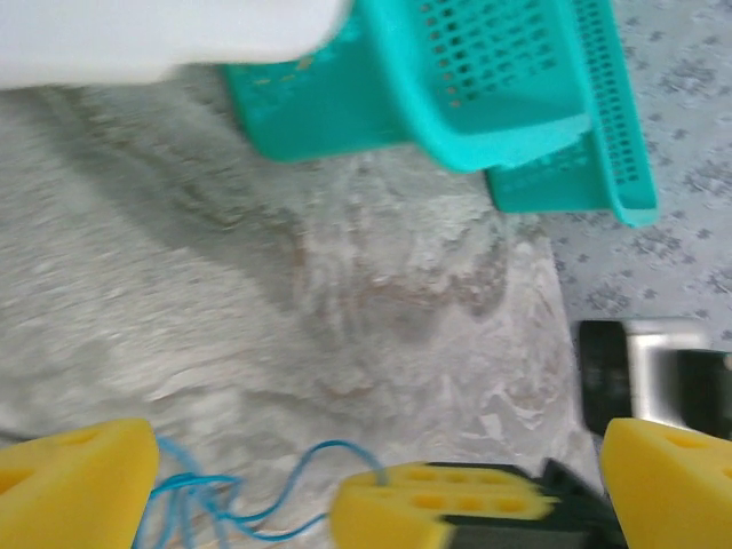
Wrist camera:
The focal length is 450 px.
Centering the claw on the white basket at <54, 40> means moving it two inches to the left and three inches up.
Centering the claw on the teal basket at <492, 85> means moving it three inches to the right and two inches up.
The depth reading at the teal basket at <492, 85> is thirteen inches.
